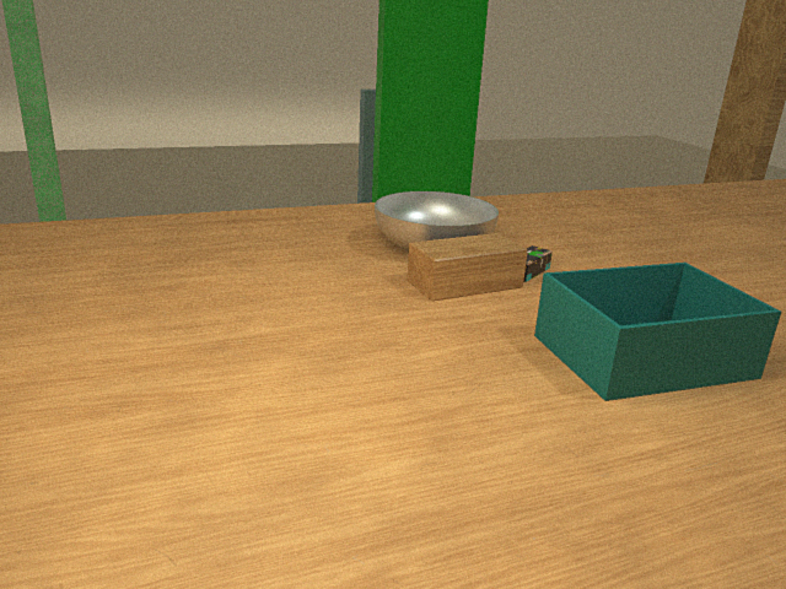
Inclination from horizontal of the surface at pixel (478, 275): 90°
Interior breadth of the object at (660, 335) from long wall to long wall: 104 mm
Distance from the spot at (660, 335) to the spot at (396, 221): 332 mm
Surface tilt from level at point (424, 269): 90°
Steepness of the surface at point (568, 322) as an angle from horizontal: 90°
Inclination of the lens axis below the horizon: 23°
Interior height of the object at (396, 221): 48 mm
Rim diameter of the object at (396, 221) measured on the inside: 143 mm
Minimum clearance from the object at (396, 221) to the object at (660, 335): 169 mm
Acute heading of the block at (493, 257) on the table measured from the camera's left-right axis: 25°
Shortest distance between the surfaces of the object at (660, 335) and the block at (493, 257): 97 mm
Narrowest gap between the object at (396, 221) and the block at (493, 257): 15 mm
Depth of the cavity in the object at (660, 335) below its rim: 58 mm
